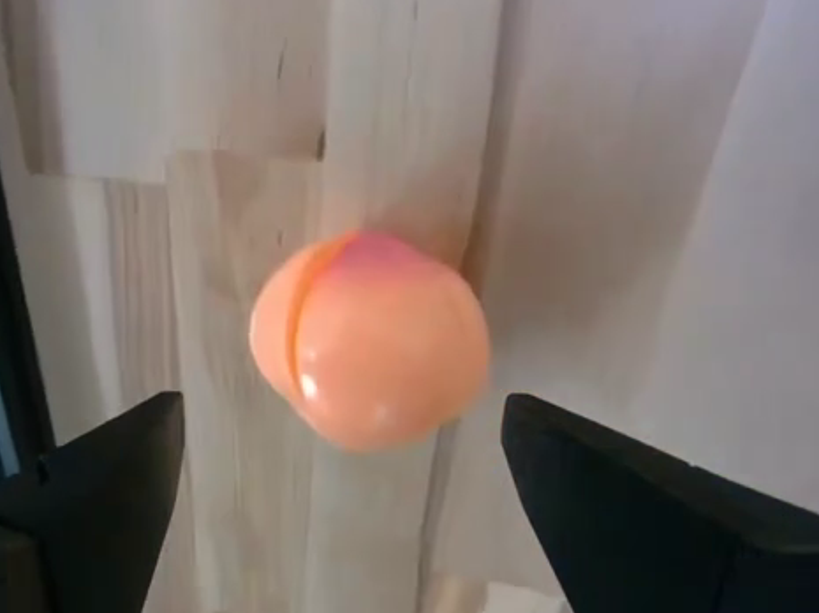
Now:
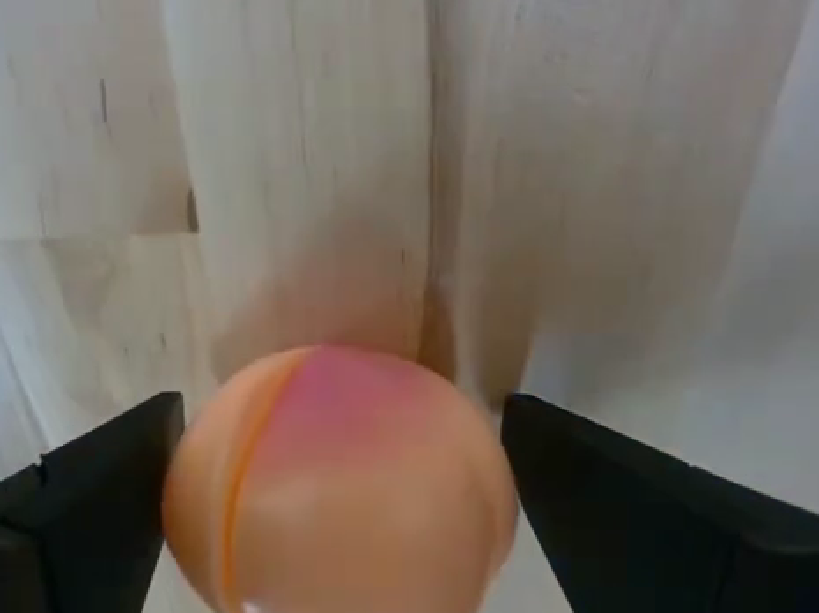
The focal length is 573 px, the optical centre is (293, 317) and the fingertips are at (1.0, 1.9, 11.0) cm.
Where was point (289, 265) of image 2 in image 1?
[381, 195]
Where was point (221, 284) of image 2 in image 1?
[333, 204]
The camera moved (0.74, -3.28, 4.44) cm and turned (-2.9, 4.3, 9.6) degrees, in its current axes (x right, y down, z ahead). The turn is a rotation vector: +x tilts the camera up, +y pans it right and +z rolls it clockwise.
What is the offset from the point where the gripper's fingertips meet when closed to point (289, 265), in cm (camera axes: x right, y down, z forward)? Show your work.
Match in image 1: (381, 195)
Lens distortion: small
With the camera's turn undone = (381, 195) rotated by (2.9, -4.3, -9.6) degrees = (314, 156)
Shift in y = 156 - 265 = -109 px
Pixels from centre = 156 - 317 = -161 px
Depth = (focal length × move down - pixels from centre × move ahead) / shift = (573 × (-3.28) - (-161) × 4.44) / (-109) = (-1879.44 - (-714.84)) / (-109) = -1164.6 / (-109) = 10.7 cm
Right of the camera = (x - centre x) × depth / focal length = (289 - 293) × 10.7 / 573 = -0.1 cm
Down from the camera = (y - centre y) × depth / focal length = (265 - 317) × 10.7 / 573 = -1.0 cm
From the fingertips = (right, down, depth) - fingertips = (-0.1, -1.0, 10.7) - (1.0, 1.9, 11.0) = (-1.1, -2.9, -0.3) cm
Between the fingers? no
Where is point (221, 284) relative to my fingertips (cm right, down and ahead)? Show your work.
Match in image 1: (333, 204)
Lens distortion: small
With the camera's turn undone = (333, 204) rotated by (2.9, -4.3, -9.6) degrees = (268, 172)
Shift in y = 172 - 284 = -112 px
Pixels from centre = 172 - 317 = -145 px
Depth = (focal length × move down - pixels from centre × move ahead) / shift = (573 × (-3.28) - (-145) × 4.44) / (-112) = (-1879.44 - (-643.8)) / (-112) = -1235.64 / (-112) = 11.0 cm
Right of the camera = (x - centre x) × depth / focal length = (221 - 293) × 11.0 / 573 = -1.4 cm
Down from the camera = (y - centre y) × depth / focal length = (284 - 317) × 11.0 / 573 = -0.6 cm
From the fingertips = (right, down, depth) - fingertips = (-1.4, -0.6, 11.0) - (1.0, 1.9, 11.0) = (-2.4, -2.5, 0.0) cm
Between the fingers? no
